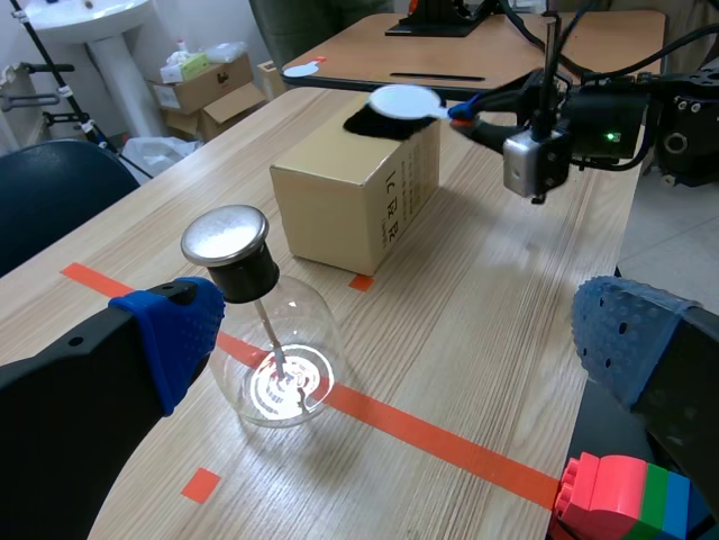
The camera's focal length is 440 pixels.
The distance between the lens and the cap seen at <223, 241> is 24 cm.
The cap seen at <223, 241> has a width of 4 cm.
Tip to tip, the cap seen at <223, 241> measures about 6 cm.
